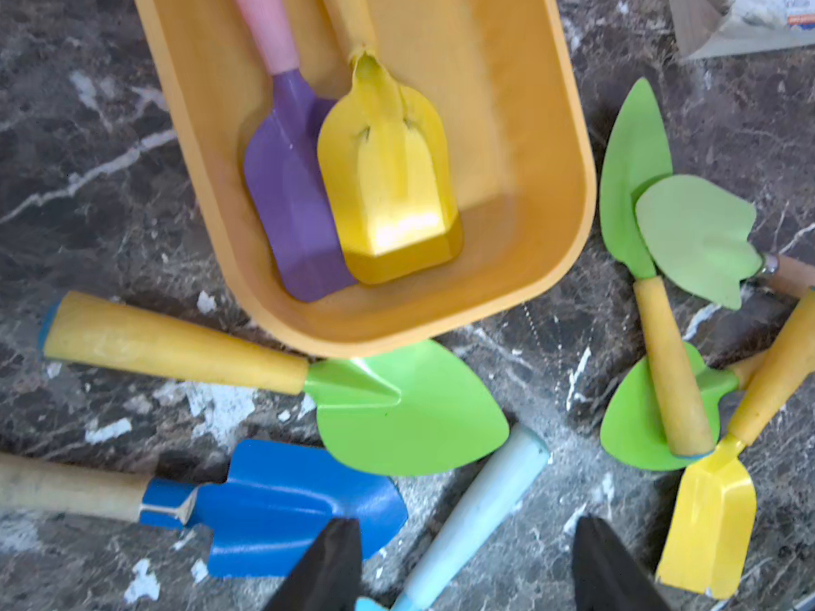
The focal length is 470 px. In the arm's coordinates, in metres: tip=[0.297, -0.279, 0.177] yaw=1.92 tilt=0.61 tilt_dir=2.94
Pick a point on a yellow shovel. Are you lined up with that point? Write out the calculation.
Yellow shovel: pixel (392, 187)
Where the gripper would land if lowered vertically: (365, 393)
Offset right in the image ≈ 0.010 m
Offset up in the image ≈ 0.097 m
Image right, in the arm's axes = (cos(yaw), sin(yaw)) = (cos(1.92), sin(1.92)) = (-0.342, 0.940)
Image up, in the arm's axes = (-sin(yaw), cos(yaw)) = (-0.940, -0.342)
Move = offset right × image right + offset up × image up = 0.010 × (-0.342, 0.940) + 0.097 × (-0.940, -0.342) = (-0.095, -0.024) m
Goal = tip + move = (0.297, -0.279) + (-0.095, -0.024) = (0.202, -0.303) m
Distance to move = √((-0.095)² + (-0.024)²) = 0.098 m
Lined up (within 0.02 m)? 0.098 ≥ 0.02, so no
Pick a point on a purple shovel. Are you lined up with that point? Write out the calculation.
Purple shovel: pixel (291, 202)
Where the gripper would land if lowered vertically: (365, 393)
Offset right in the image ≈ -0.037 m
Offset up in the image ≈ 0.091 m
Image right, in the arm's axes = (cos(yaw), sin(yaw)) = (cos(1.92), sin(1.92)) = (-0.342, 0.940)
Image up, in the arm's axes = (-sin(yaw), cos(yaw)) = (-0.940, -0.342)
Move = offset right × image right + offset up × image up = -0.037 × (-0.342, 0.940) + 0.091 × (-0.940, -0.342) = (-0.073, -0.066) m
Goal = tip + move = (0.297, -0.279) + (-0.073, -0.066) = (0.224, -0.345) m
Distance to move = √((-0.073)² + (-0.066)²) = 0.098 m
Lined up (within 0.02 m)? 0.098 ≥ 0.02, so no
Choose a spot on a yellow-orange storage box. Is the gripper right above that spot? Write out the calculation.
Yellow-orange storage box: pixel (543, 79)
Where the gripper would land if lowered vertically: (365, 393)
Offset right in the image ≈ 0.077 m
Offset up in the image ≈ 0.144 m
Image right, in the arm's axes = (cos(yaw), sin(yaw)) = (cos(1.92), sin(1.92)) = (-0.342, 0.940)
Image up, in the arm's axes = (-sin(yaw), cos(yaw)) = (-0.940, -0.342)
Move = offset right × image right + offset up × image up = 0.077 × (-0.342, 0.940) + 0.144 × (-0.940, -0.342) = (-0.162, 0.023) m
Goal = tip + move = (0.297, -0.279) + (-0.162, 0.023) = (0.135, -0.256) m
Distance to move = √((-0.162)² + 0.023²) = 0.164 m
Lined up (within 0.02 m)? 0.164 ≥ 0.02, so no
